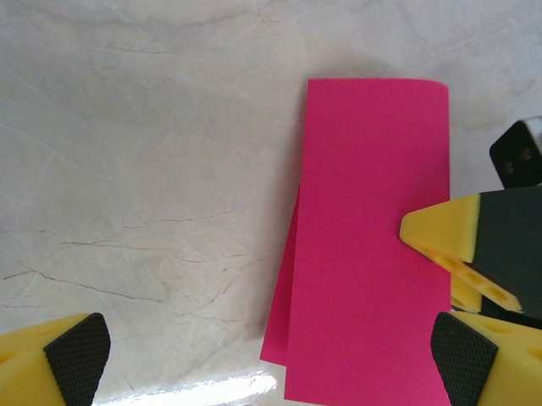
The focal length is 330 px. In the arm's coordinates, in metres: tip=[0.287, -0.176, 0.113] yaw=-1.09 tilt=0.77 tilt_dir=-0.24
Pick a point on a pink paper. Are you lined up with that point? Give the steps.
Pink paper: at (369, 296)
Going straight down, the gripper lands at: (169, 286)
Error right in the image: about 0.096 m
Error up in the image: about -0.007 m
Image right, in the arm's axes = (cos(yaw), sin(yaw)) = (cos(-1.09), sin(-1.09)) = (0.462, -0.887)
Image up, in the arm's axes = (-sin(yaw), cos(yaw)) = (0.887, 0.462)
Move = error right * image right + error up * image up = 0.096 * (0.462, -0.887) + (-0.007) * (0.887, 0.462) = (0.038, -0.088) m
Target = tip + move = (0.287, -0.176) + (0.038, -0.088) = (0.325, -0.264) m
Distance to move = sqrt(0.038^2 + (-0.088)^2) = 0.096 m
Lined up (within 0.02 m)? 0.096 >= 0.02, so no
